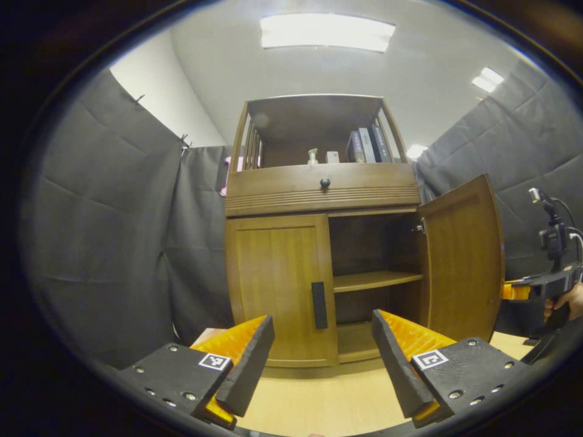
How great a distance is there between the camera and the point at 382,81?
143.9 cm

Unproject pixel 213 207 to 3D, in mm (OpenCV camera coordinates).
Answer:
(-519, -84, 1213)

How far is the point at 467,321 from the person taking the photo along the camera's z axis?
24.3 cm

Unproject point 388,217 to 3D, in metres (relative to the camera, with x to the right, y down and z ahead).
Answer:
(0.336, -0.004, 0.617)

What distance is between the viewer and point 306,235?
1.712ft

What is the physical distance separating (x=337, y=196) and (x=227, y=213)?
1.063ft

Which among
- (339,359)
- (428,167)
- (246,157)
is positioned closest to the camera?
(339,359)

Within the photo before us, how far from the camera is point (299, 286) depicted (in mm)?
499

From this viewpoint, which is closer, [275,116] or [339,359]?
[339,359]

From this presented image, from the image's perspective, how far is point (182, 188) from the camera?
47.62 inches

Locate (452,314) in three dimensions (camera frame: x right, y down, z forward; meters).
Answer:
(0.393, 0.281, 0.303)

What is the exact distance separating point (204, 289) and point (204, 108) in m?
2.348

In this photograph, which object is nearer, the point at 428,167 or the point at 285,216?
the point at 285,216

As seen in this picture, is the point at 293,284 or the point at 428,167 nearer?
the point at 293,284

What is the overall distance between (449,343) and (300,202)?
50.2 centimetres

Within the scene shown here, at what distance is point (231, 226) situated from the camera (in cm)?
53.8

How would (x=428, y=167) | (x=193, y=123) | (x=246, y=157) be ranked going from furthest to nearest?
(x=193, y=123)
(x=428, y=167)
(x=246, y=157)

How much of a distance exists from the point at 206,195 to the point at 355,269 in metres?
1.064

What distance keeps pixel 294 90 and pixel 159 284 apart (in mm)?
2382

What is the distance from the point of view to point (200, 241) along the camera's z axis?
1.115m

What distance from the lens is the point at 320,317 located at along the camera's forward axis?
459mm

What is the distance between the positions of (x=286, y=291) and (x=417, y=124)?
9.471 ft

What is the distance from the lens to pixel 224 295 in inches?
40.99
